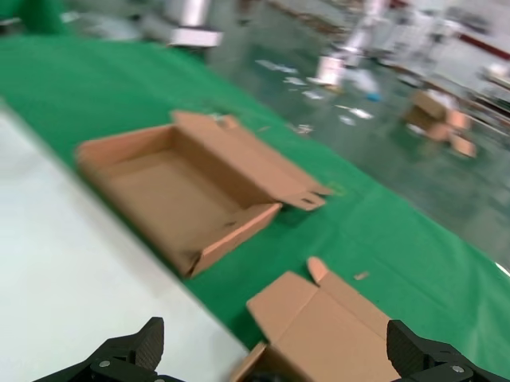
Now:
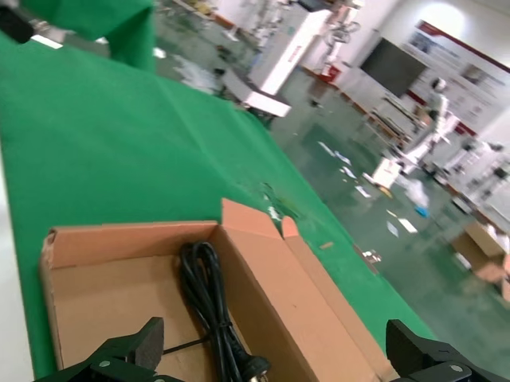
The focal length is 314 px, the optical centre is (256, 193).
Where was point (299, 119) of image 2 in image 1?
[234, 44]
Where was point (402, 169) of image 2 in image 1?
[344, 63]
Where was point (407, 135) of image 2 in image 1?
[341, 27]
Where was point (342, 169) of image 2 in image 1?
[285, 79]
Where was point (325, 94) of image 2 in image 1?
[251, 9]
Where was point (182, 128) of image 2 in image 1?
[125, 75]
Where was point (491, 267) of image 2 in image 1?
[438, 126]
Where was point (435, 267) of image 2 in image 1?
[392, 142]
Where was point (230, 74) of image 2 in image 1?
[148, 17]
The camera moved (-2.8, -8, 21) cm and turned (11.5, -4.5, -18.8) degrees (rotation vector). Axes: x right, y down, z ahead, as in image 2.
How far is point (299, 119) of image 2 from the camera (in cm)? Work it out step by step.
Same point in image 1: (234, 44)
Lens distortion: small
With the camera's turn undone = (234, 44) rotated by (-11.5, 4.5, 18.8) degrees = (295, 119)
Disparity in x = 295 - 299 = -4 px, too small to triangulate
Depth ≈ 416.5 cm
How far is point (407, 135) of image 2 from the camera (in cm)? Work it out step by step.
Same point in image 1: (341, 27)
Lens distortion: small
With the camera's turn undone = (341, 27) rotated by (-11.5, 4.5, 18.8) degrees = (398, 134)
Disparity in x = 398 - 407 = -9 px, too small to triangulate
Depth ≈ 538.4 cm
